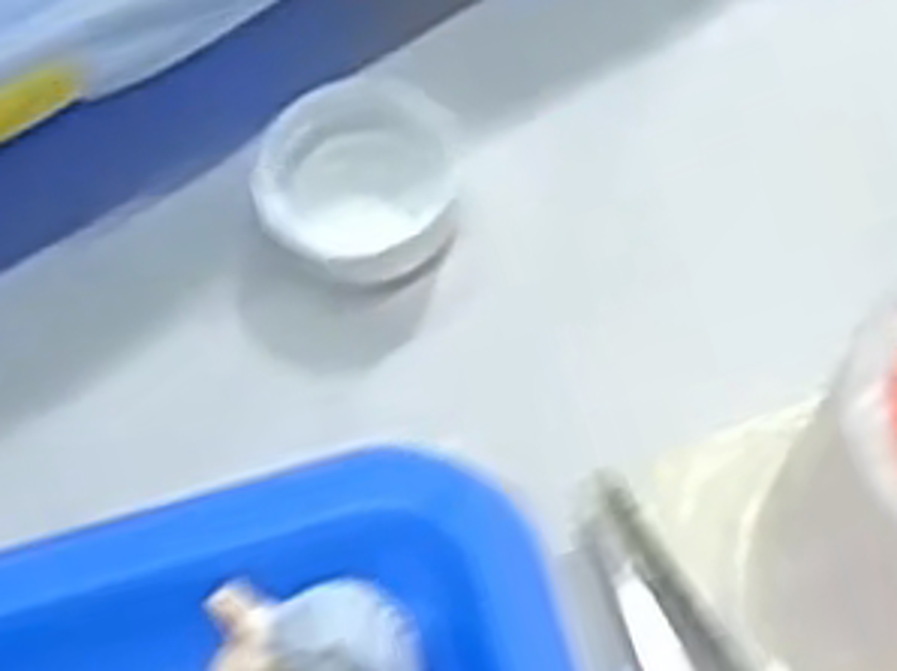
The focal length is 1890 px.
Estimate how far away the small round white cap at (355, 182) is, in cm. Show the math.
Edge pixels: (355, 76), (354, 289)
Actual size ~ 3.3 cm
Apparent size = sqrt((355 - 354)**2 + (289 - 76)**2) = 213 px
Depth = focal length * actual size / apparent size = 1890 * 3.3 / 213 = 29.3 cm
